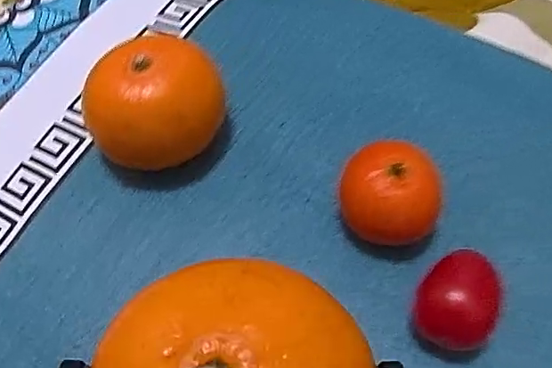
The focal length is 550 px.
- Could you tell me whether the mandarin would fit into a gap 0.06 meters wide?
- Yes.
- Say the depth of the red tomato.
- 0.160 meters.
- Straight-line distance, the red tomato located at (457, 298) to the mandarin located at (390, 192)?
- 0.042 meters.
